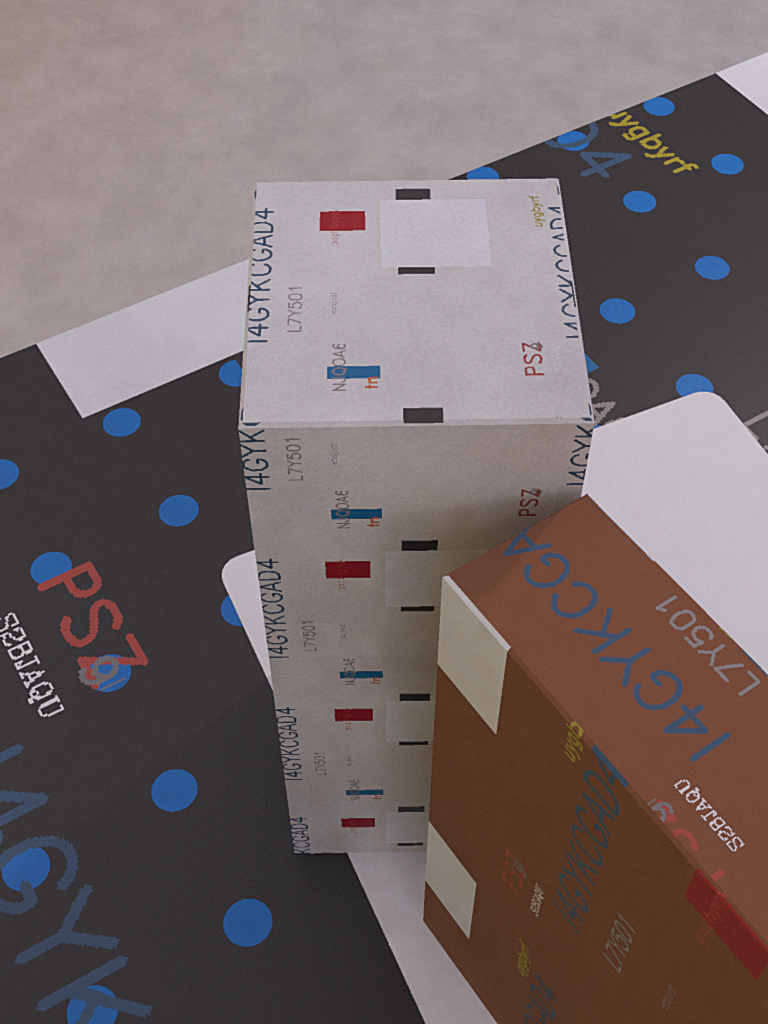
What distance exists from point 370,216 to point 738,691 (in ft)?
0.42

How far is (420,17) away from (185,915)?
1.80 meters

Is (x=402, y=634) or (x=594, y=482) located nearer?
(x=402, y=634)

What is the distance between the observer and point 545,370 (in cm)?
26.6

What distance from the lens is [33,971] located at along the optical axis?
1.293ft

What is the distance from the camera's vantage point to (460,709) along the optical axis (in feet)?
0.94

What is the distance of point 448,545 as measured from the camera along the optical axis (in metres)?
0.29

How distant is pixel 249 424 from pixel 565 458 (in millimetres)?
62

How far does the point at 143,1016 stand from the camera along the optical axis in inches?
15.21

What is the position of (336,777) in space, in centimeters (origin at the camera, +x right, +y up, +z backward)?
(-1.3, -7.3, -37.5)

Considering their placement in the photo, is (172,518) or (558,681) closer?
(558,681)

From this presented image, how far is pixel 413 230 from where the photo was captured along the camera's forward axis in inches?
11.46

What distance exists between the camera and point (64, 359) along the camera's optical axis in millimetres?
543

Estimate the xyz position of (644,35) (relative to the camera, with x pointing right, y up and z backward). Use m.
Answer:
(0.375, 0.685, -1.958)

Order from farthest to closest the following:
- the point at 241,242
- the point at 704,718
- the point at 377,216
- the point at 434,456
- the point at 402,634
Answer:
the point at 241,242, the point at 402,634, the point at 377,216, the point at 434,456, the point at 704,718

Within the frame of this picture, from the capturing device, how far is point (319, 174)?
177.1cm

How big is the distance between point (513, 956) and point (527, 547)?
0.421 feet
